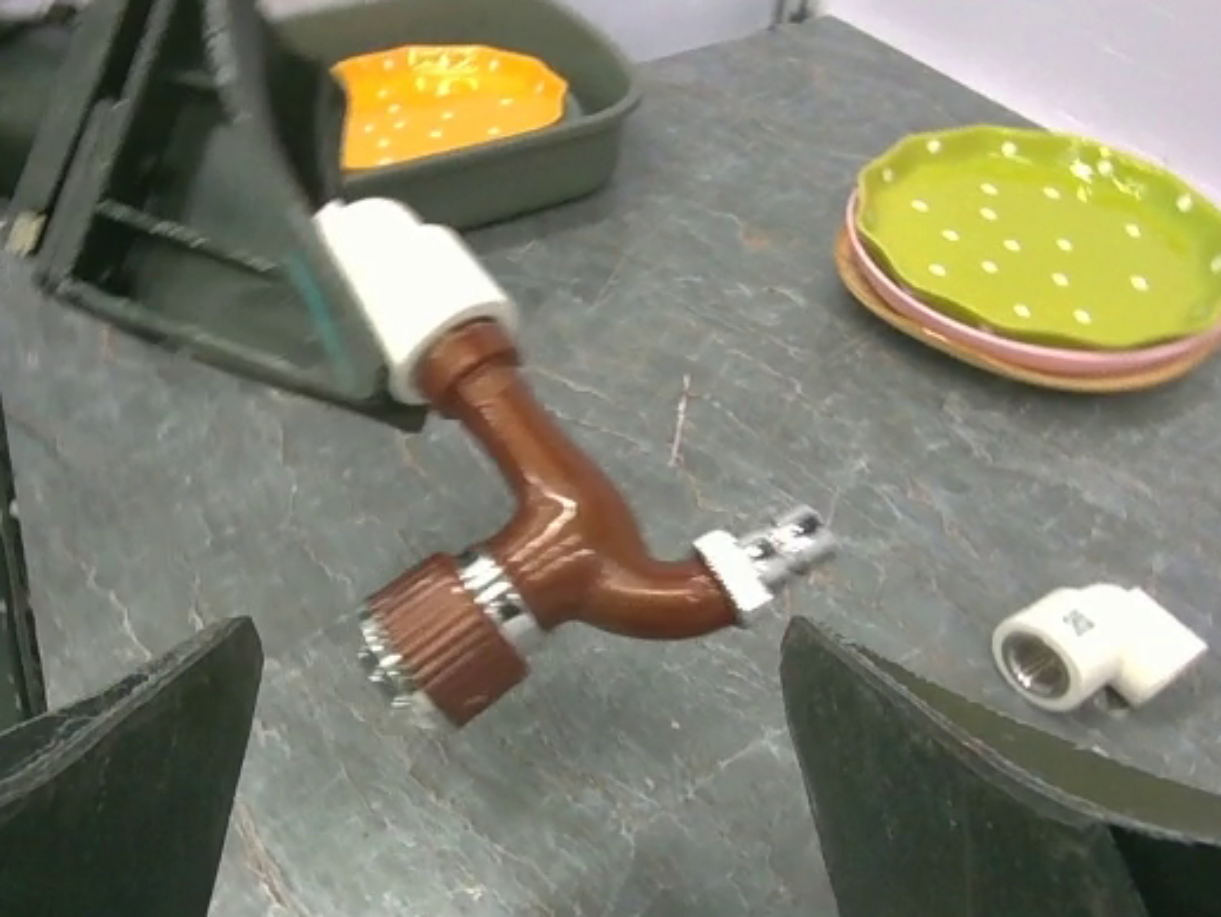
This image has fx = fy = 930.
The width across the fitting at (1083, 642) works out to 39 millimeters.
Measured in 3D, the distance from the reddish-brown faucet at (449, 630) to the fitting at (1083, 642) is 251 millimeters.
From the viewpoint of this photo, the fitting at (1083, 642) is 326 millimeters away.
